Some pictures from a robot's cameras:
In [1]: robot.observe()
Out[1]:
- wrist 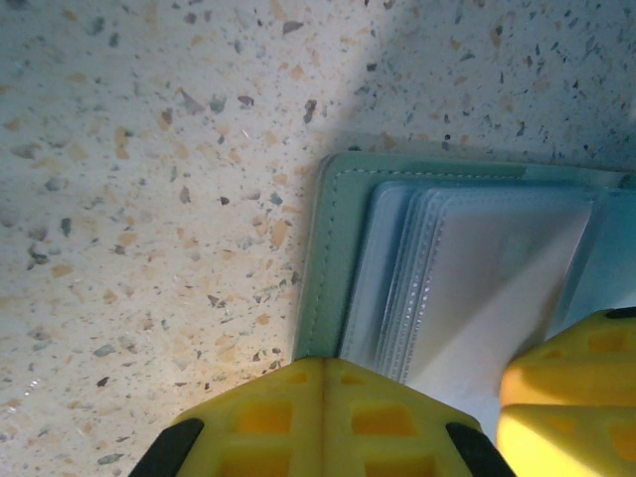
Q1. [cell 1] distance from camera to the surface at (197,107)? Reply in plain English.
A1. Relative to the camera, the surface at (197,107) sits at a depth of 6.4 cm.

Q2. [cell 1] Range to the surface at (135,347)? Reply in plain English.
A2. From where the picture was taken, the surface at (135,347) is about 7.4 cm away.

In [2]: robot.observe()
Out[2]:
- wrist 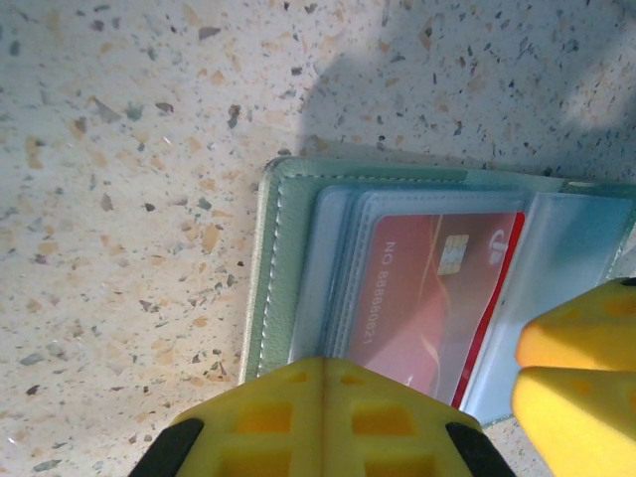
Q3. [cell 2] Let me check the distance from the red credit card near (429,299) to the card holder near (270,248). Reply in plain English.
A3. Between the red credit card near (429,299) and the card holder near (270,248), the distance is 4.5 cm.

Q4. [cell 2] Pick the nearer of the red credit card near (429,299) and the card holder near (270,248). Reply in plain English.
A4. In the comparison between the red credit card near (429,299) and the card holder near (270,248), the closer to the camera is the card holder.

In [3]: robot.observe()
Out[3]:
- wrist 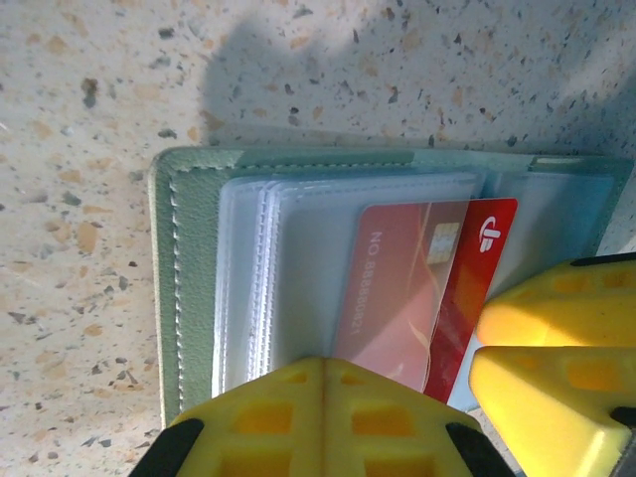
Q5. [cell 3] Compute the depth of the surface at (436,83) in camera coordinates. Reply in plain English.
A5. From the lens, the surface at (436,83) is about 9.0 cm away.

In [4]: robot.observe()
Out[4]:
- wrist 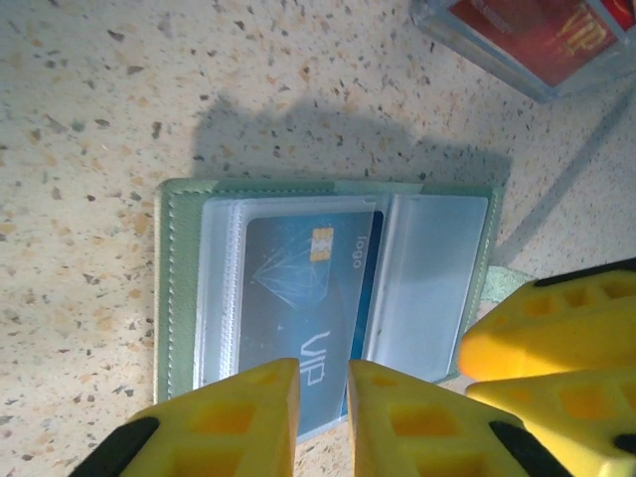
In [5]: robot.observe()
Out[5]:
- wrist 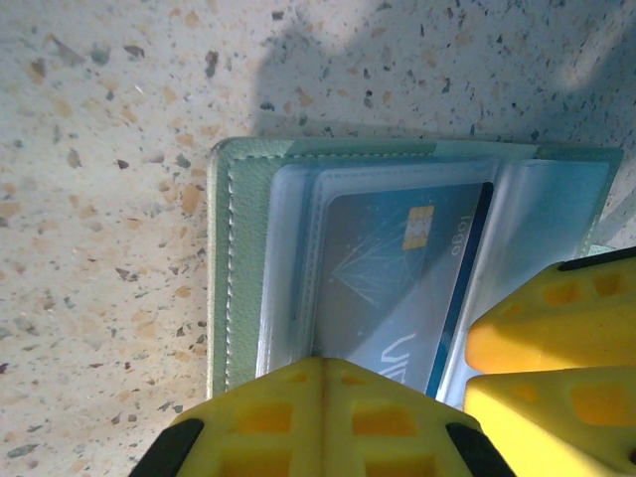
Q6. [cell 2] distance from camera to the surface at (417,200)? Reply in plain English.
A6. In camera coordinates, the surface at (417,200) has a depth of 8.4 cm.

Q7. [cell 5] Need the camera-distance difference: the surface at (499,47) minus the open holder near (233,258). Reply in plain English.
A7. The depth gap between the open holder near (233,258) and the farther surface at (499,47) is 2.7 cm.

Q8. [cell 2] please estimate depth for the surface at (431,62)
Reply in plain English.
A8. The camera sees the surface at (431,62) at a depth of 8.8 cm.

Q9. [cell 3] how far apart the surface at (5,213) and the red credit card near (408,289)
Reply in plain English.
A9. The estimated distance from the red credit card near (408,289) to the surface at (5,213) is 8.4 cm.

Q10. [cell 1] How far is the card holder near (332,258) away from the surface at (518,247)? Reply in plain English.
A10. The real-world distance between the card holder near (332,258) and the surface at (518,247) is approximately 4.8 cm.

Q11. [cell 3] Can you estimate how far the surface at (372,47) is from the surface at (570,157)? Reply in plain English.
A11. The straight-line distance between the surface at (570,157) and the surface at (372,47) is 7.9 cm.

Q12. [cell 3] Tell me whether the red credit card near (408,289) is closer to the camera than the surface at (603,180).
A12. Yes

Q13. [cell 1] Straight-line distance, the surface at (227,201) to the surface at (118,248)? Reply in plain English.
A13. Between the surface at (227,201) and the surface at (118,248), the distance is 2.1 cm.

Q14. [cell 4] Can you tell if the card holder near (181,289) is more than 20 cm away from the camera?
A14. No

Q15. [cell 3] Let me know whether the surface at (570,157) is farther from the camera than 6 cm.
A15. Yes

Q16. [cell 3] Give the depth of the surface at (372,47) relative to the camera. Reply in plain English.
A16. By my estimate, the surface at (372,47) is 7.8 cm from the camera.

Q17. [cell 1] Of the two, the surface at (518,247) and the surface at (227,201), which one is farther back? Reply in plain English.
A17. Comparing the surface at (518,247) with the surface at (227,201), the object at greater depth is the surface at (518,247).

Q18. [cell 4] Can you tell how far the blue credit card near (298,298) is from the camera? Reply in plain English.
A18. The distance between the lens and the blue credit card near (298,298) is 12.7 cm.

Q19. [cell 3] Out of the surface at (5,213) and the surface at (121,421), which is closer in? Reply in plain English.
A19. Of the surface at (5,213) and the surface at (121,421), the camera is closer to the surface at (5,213).

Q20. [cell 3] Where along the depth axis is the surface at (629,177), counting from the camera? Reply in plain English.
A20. From the lens, the surface at (629,177) is about 14.9 cm away.

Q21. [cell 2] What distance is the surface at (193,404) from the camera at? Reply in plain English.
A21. The surface at (193,404) has a depth from the camera of 9.3 cm.

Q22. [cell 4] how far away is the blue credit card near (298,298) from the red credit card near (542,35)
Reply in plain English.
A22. The red credit card near (542,35) and the blue credit card near (298,298) are 13.8 cm apart.

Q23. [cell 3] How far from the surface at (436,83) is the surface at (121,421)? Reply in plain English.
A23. The distance of the surface at (121,421) from the surface at (436,83) is about 10.6 cm.

